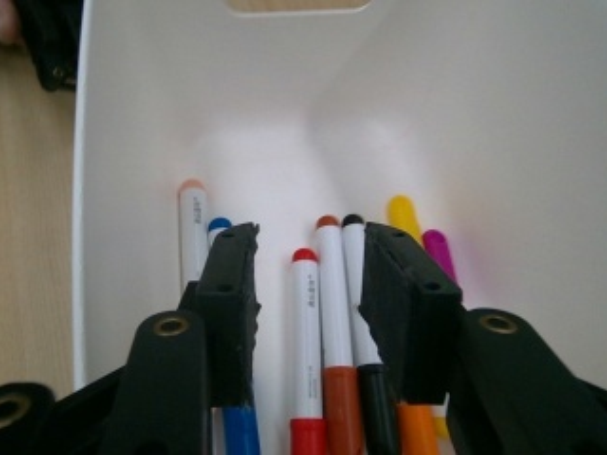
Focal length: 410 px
The spot at pixel (560, 44) or the spot at pixel (520, 283), which one's closer?
Answer:
The spot at pixel (560, 44).
How far is the spot at pixel (2, 211) from me, looking through this camera?
Answer:
9.4 inches.
How far apart, point to point, are the spot at pixel (378, 101) and the spot at pixel (560, 44)?
Answer:
4.7 inches.
Between the spot at pixel (598, 292) and the spot at pixel (186, 90), what's closest to the camera?
Answer:
The spot at pixel (598, 292).
farther from camera: the spot at pixel (175, 260) or the spot at pixel (378, 101)?
Answer:
The spot at pixel (378, 101).
Distance between the spot at pixel (2, 211) and the spot at pixel (186, 90) please
Answer:
5.3 inches.
Estimate the real-world distance between the spot at pixel (598, 292) and the spot at pixel (175, 260).
Answer:
7.8 inches.
